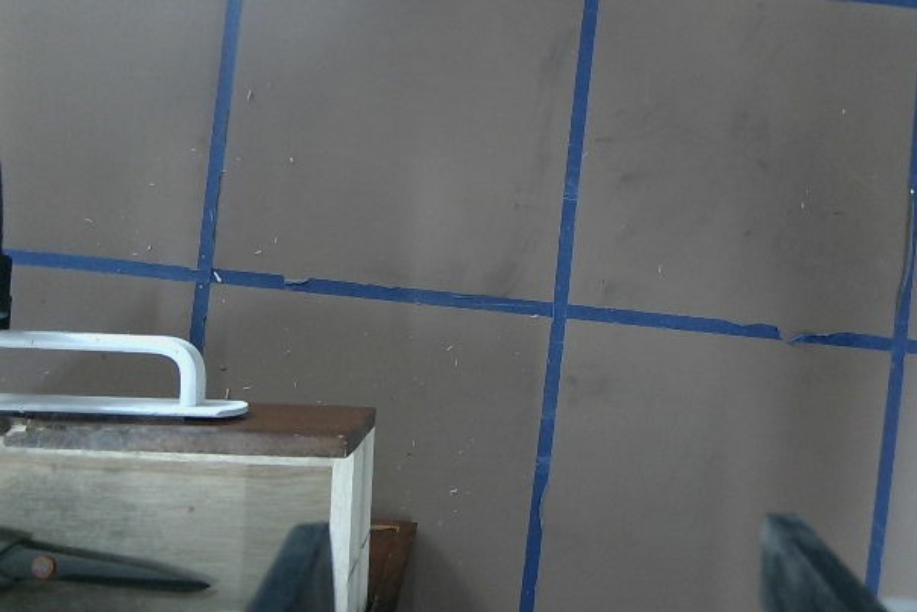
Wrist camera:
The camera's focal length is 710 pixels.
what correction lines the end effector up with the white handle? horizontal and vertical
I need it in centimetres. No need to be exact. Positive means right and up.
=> [-17, +0]
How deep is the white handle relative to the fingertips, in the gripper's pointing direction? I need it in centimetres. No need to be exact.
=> 19
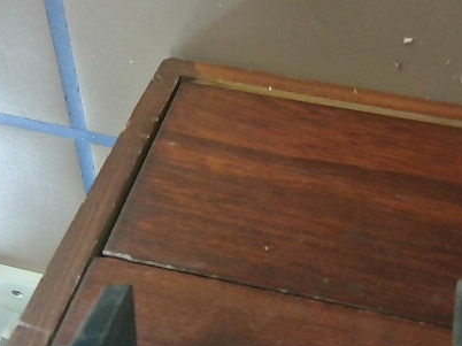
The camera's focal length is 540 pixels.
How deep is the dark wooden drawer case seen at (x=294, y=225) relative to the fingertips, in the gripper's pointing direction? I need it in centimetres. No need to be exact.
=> 4
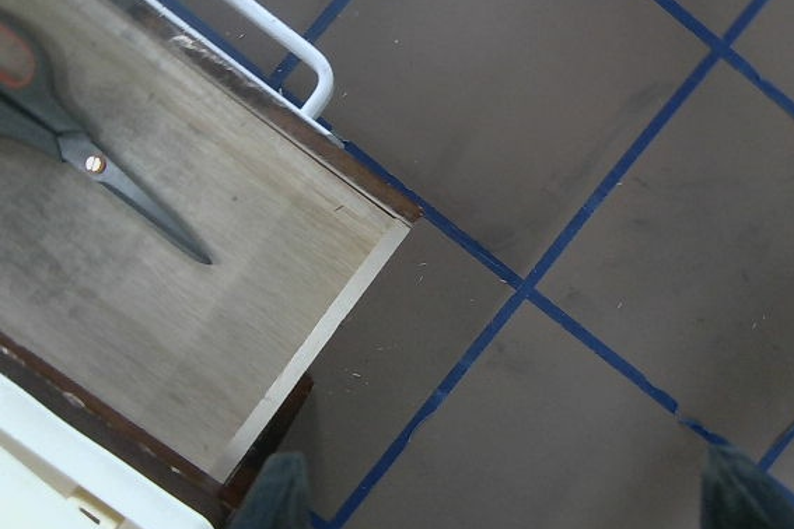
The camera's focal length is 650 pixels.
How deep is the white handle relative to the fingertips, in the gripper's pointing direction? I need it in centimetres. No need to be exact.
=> 19
